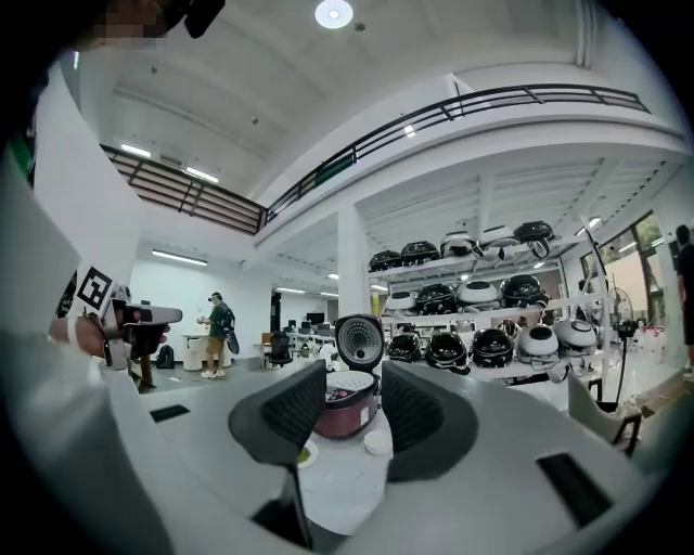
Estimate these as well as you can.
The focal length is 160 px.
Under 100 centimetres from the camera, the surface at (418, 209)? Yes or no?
No
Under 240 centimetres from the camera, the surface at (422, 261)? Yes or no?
Yes
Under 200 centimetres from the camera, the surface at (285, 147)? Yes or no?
No
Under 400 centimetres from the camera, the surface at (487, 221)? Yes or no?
Yes
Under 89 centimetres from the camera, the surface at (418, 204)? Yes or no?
No
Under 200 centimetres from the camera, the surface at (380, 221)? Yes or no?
No
